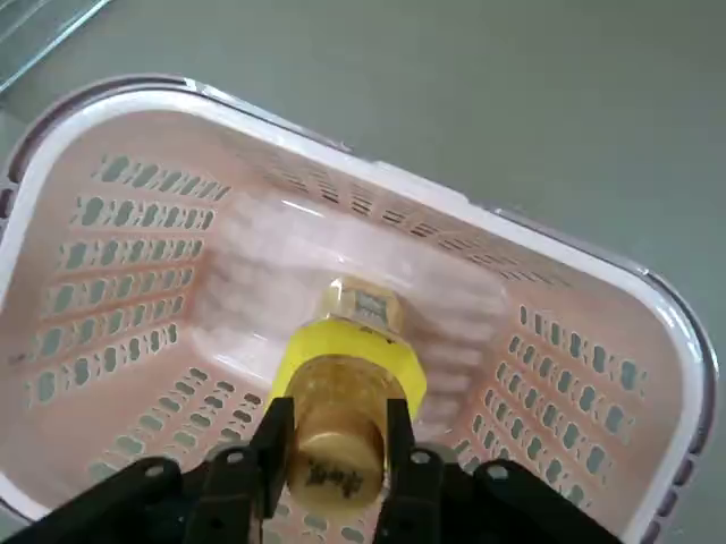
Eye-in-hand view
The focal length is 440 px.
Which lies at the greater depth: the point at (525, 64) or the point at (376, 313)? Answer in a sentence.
It's the point at (525, 64).

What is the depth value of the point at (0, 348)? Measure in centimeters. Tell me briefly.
Roughly 17.5 centimetres from the viewpoint.

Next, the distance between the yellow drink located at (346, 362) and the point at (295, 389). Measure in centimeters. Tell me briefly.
Close to 2.2 centimetres.

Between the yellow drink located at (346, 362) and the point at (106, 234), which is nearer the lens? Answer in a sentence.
The yellow drink located at (346, 362) is nearer the lens.

